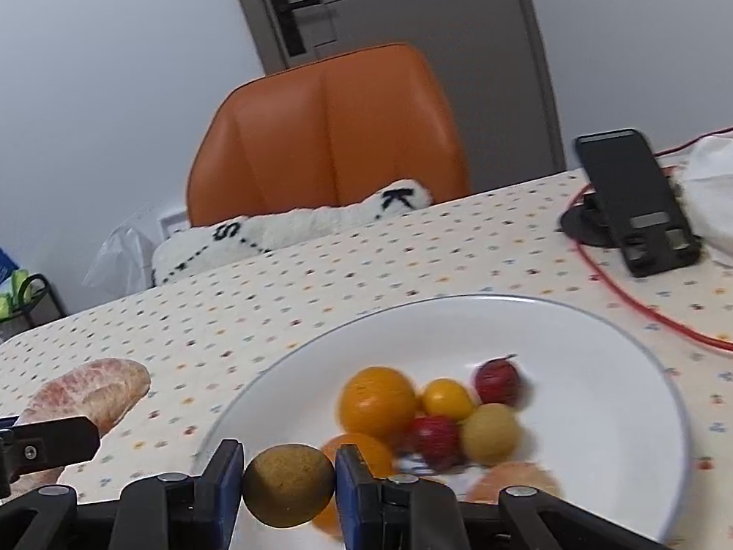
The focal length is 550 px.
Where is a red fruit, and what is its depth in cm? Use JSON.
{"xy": [433, 436], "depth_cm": 22.4}
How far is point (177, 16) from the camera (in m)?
1.470
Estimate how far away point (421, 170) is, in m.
0.700
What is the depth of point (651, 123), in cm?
100.9
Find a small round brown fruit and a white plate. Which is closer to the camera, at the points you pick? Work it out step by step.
Small round brown fruit: pixel (286, 488), depth ≈ 12.2 cm
White plate: pixel (604, 420), depth ≈ 20.4 cm
Depths: 12.2 < 20.4
Closer to the camera: small round brown fruit
